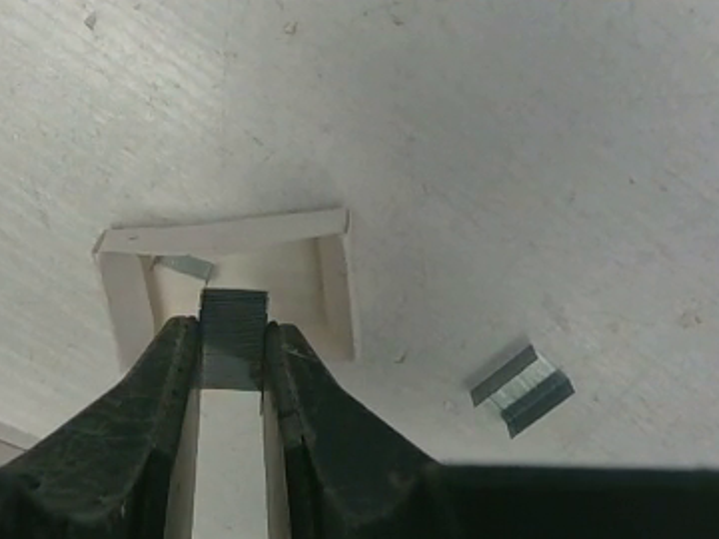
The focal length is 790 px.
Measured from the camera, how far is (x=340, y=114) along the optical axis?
0.158 meters

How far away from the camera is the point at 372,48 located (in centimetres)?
15.3

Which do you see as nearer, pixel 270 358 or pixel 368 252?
pixel 270 358

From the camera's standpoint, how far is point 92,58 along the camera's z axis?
0.151 meters

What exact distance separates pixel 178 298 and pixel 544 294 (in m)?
0.080

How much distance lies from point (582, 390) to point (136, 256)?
10.5 centimetres

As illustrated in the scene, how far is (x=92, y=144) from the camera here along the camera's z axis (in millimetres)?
159

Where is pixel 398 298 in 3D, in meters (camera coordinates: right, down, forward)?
(0.008, 0.006, 0.177)

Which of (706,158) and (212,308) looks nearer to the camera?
(212,308)

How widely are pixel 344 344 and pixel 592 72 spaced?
3.00 inches

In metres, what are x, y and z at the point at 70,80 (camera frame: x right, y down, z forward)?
(-0.059, -0.039, 0.153)

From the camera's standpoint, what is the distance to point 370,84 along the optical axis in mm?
156

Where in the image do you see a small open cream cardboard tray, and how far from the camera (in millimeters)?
[136,286], 170 millimeters

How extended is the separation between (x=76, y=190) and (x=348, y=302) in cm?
6.4

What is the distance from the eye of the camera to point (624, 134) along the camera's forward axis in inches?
6.37

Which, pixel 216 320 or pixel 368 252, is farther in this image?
pixel 368 252

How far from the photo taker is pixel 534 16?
0.496 feet

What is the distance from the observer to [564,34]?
153 mm
